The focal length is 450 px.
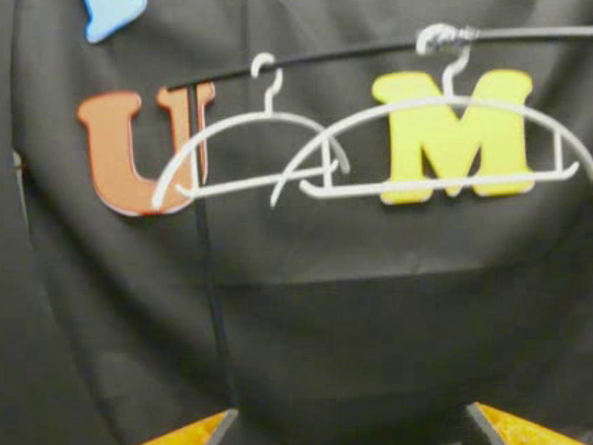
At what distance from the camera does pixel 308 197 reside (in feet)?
2.969

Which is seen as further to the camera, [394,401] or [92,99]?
[394,401]

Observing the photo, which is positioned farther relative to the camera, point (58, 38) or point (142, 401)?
point (142, 401)

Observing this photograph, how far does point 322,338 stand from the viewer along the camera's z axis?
96.6 cm

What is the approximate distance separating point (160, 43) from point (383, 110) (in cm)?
48.9

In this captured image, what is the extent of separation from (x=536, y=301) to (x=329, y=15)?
83.5 centimetres

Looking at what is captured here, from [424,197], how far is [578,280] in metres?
0.439

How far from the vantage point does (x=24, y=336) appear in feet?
2.621

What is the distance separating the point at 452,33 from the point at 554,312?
80.1 cm

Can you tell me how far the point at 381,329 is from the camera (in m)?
0.942

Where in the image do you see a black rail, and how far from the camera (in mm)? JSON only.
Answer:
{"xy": [581, 33], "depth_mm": 312}

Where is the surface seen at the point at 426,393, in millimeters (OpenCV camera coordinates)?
(305, 475, 974)

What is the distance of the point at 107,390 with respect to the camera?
1.004 meters

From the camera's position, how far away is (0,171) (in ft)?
2.544

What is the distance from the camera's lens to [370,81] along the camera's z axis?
0.814m

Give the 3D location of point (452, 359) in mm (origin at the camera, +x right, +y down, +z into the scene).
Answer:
(356, 366, 941)

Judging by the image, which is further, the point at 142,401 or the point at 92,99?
the point at 142,401

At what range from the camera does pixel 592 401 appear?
0.897 m
